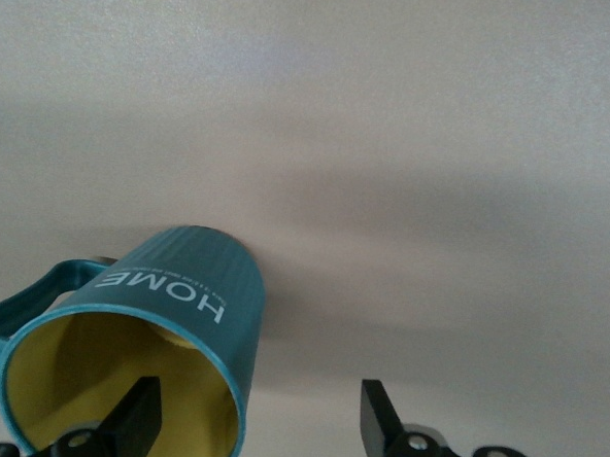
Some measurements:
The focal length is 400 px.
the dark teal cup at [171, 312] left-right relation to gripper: left
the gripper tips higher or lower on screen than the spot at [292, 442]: higher
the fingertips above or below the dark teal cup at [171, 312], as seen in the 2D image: below
